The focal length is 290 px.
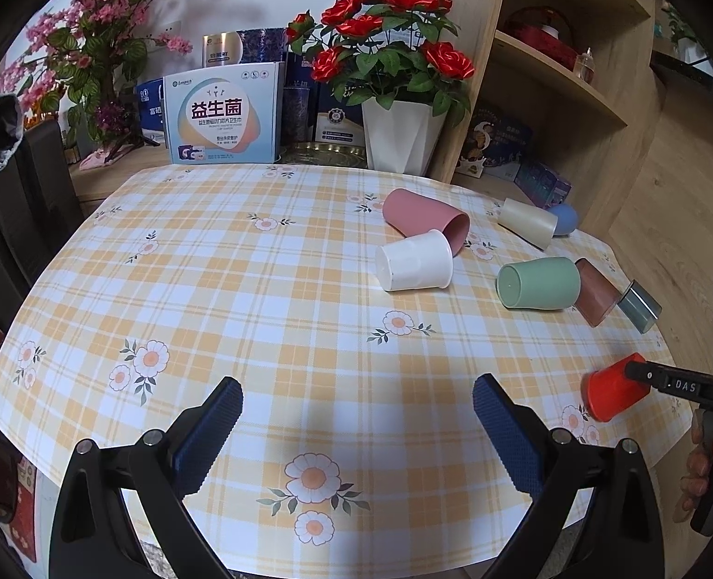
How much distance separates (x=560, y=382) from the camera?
0.252 meters

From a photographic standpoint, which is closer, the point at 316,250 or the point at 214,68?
the point at 316,250

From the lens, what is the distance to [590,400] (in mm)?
220

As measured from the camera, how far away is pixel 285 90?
555 millimetres

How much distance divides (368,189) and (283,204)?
156 mm

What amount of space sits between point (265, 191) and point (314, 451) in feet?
1.271

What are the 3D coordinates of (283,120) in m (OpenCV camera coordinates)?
(-0.184, -0.427, 0.611)

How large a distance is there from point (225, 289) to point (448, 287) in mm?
251

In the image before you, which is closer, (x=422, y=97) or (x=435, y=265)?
(x=435, y=265)

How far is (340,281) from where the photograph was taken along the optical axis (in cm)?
30.8

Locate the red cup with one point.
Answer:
[613,395]

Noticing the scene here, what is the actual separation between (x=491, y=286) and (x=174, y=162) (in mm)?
722

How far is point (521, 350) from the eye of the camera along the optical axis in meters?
0.277

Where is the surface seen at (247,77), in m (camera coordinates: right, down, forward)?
(-0.219, -0.430, 0.428)

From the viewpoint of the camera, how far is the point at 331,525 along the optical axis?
0.474 ft

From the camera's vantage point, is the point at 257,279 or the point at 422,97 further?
the point at 422,97

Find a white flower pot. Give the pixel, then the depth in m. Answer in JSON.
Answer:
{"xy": [397, 136], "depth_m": 0.469}

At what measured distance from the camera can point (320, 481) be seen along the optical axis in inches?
6.60

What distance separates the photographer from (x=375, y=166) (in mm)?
547
